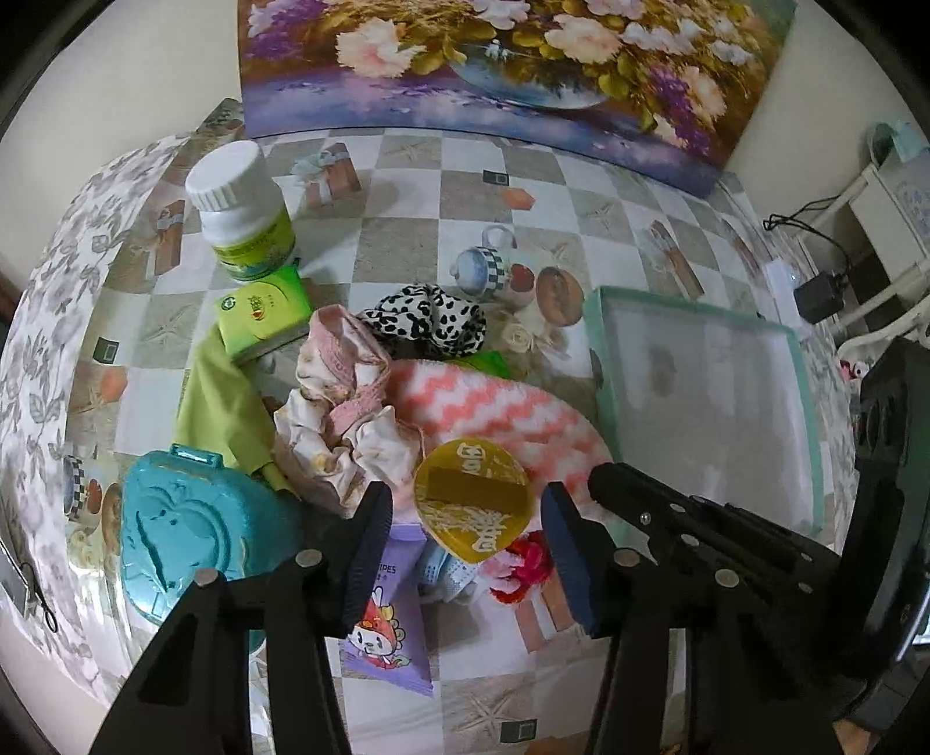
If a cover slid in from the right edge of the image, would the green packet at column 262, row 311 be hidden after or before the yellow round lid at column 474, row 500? after
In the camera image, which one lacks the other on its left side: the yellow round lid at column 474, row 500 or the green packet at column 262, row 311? the green packet
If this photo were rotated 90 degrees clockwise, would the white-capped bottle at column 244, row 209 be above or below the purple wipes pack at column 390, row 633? above
